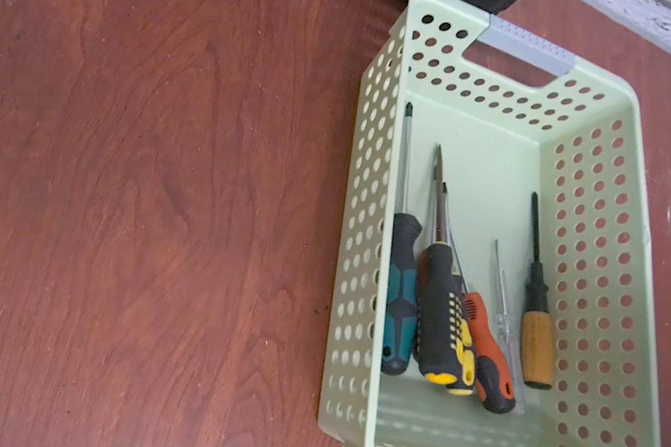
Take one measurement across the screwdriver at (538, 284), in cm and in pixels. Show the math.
Physical span ≈ 15.4 cm
Edge pixels: (538, 201), (538, 388)
Span in the image = 388 - 201 = 187 px
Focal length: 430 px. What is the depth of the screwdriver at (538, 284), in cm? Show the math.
Distance from the camera = focal length × physical span / span in the image = 430 × 15.4 / 187 = 35.4 cm
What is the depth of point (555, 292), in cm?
36.7
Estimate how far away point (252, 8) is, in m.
0.35
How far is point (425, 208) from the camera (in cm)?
36.1
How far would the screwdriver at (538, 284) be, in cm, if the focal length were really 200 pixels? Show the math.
Distance from the camera = focal length × physical span / span in the image = 200 × 15.4 / 187 = 16.5 cm
